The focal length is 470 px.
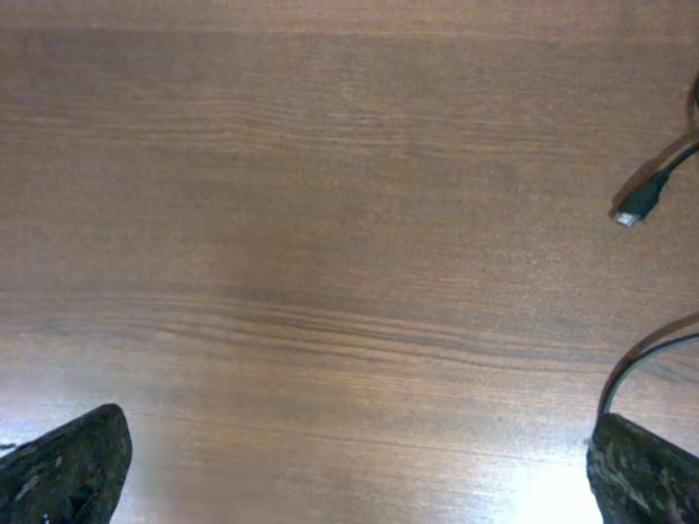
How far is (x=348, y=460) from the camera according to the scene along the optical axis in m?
0.394

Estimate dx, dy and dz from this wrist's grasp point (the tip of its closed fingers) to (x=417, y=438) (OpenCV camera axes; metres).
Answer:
(0.054, 0.112, 0.294)

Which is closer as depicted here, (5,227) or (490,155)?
(490,155)

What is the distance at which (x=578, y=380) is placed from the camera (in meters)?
0.378

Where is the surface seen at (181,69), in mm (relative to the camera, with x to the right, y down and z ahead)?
(-150, -173, 425)

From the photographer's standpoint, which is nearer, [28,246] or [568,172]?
[568,172]

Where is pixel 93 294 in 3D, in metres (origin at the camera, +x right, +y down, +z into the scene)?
(-0.226, 0.029, 0.423)

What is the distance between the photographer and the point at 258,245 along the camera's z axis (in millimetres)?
410

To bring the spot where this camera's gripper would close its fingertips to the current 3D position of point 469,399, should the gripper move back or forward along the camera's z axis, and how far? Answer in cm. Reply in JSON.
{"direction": "forward", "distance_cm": 29.1}

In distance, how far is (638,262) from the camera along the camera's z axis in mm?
378

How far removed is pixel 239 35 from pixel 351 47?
10.1 centimetres

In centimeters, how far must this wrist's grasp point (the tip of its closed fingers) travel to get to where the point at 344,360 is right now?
30.7

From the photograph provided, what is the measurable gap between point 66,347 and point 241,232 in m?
0.187

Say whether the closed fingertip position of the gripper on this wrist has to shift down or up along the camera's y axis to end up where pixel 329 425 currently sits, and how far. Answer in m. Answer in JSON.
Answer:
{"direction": "down", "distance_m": 0.103}

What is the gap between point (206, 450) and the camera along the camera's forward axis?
1.333 feet

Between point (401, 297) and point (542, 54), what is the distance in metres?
0.239

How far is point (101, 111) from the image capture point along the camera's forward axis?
0.431 m

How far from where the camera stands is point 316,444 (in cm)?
39.7

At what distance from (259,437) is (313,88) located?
0.304 metres

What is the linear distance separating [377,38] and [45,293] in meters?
0.371

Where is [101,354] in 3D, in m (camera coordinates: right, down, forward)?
(-0.218, 0.081, 0.420)

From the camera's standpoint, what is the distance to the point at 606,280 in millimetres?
380

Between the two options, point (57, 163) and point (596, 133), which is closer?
point (596, 133)

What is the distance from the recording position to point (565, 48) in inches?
15.46

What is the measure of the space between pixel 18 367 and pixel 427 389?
0.362 metres
